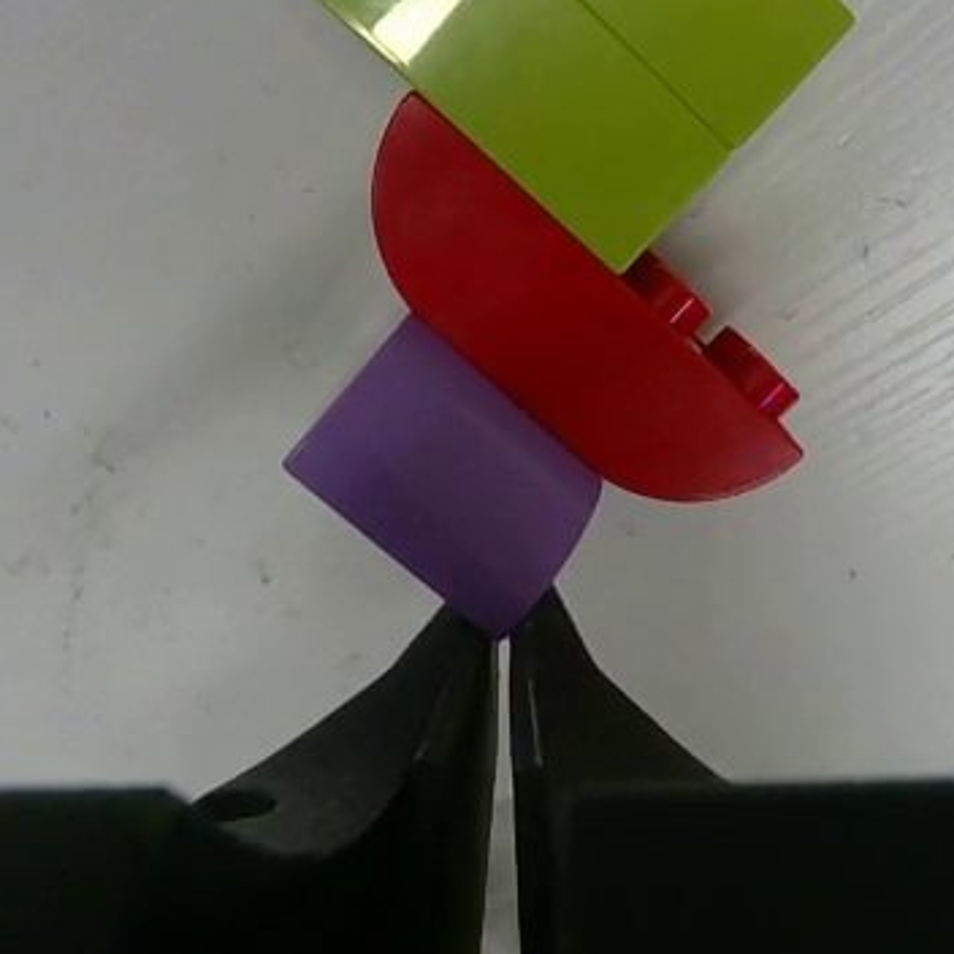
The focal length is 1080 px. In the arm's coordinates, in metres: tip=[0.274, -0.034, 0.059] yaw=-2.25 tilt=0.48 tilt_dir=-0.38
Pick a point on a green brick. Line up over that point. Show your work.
Green brick: pixel (730, 6)
Going straight down, the gripper lands at: (546, 488)
Gap right in the picture ~ 0.026 m
Gap up in the picture ~ 0.076 m
Picture right, in the arm's axes = (cos(yaw), sin(yaw)) = (cos(-2.25), sin(-2.25)) = (-0.628, -0.778)
Picture up, in the arm's axes = (-sin(yaw), cos(yaw)) = (0.778, -0.628)
Move = gap right * picture right + gap up * picture up = 0.026 * (-0.628, -0.778) + 0.076 * (0.778, -0.628) = (0.043, -0.068) m
Goal = tip + move = (0.274, -0.034) + (0.043, -0.068) = (0.317, -0.102) m
Distance to move = sqrt(0.043**2 + (-0.068)**2) = 0.080 m
Lined up already (within 0.02 m)? 0.080 >= 0.02, so no
